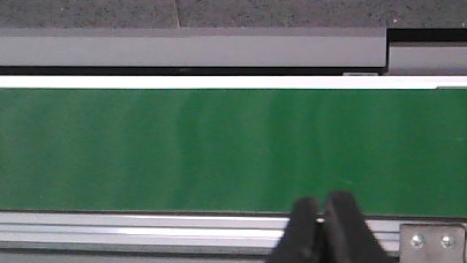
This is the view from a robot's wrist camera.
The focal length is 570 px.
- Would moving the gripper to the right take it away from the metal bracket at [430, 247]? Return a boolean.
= false
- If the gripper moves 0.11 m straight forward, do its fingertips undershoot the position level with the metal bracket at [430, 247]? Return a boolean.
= true
